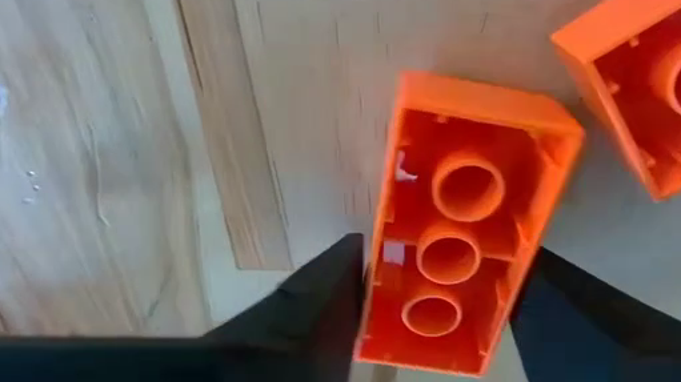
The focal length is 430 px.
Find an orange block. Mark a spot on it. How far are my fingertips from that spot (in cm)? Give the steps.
Where the fingertips would meet: at (437, 256), depth ≈ 11.0 cm
Orange block: at (484, 139), depth ≈ 8.1 cm
Ahead = object depth - fingertip depth = 8.1 - 11.0 = -2.9 cm
Right of the fingertips ≈ 0.6 cm
Down from the fingertips ≈ -2.7 cm
Distance = √(ahead² + right² + down²) = √((-2.9)² + 0.6² + (-2.7)²) = 4.0 cm
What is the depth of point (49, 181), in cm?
11.0
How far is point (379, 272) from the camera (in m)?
0.089
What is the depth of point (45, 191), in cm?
11.1
